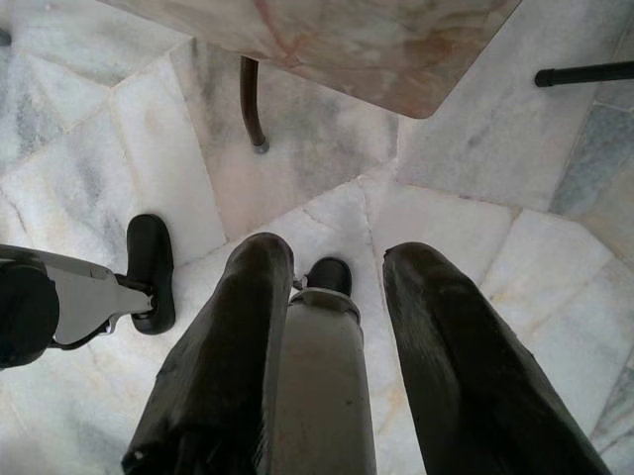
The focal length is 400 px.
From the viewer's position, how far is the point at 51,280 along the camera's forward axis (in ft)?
1.168

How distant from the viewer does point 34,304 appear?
0.333 m

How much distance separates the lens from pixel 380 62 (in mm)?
263

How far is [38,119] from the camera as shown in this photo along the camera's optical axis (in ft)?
2.174

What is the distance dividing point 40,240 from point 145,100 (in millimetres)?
309

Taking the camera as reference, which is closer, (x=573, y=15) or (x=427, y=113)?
(x=427, y=113)

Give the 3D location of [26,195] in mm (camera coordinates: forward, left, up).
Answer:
(677, 508, 73)

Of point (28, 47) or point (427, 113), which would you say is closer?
point (427, 113)

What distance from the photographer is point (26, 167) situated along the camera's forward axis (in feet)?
2.206

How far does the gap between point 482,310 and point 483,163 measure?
59.4cm

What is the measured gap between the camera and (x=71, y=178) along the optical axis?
0.666 metres

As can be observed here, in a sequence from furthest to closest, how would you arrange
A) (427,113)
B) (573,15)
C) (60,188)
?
(60,188), (573,15), (427,113)

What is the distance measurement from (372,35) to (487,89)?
1.477 ft

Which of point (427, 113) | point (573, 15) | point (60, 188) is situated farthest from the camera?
point (60, 188)

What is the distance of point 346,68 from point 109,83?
0.527m

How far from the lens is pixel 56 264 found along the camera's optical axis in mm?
377

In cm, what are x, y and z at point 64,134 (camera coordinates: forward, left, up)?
(66.1, 43.1, 17.6)

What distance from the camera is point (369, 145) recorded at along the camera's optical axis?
0.621 metres

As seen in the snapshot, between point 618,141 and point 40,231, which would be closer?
point 618,141

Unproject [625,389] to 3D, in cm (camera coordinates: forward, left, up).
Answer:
(62.9, -49.2, -24.3)

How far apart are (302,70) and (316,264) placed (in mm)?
350

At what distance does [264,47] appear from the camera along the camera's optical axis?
1.040 ft

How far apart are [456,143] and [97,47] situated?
23.88 inches
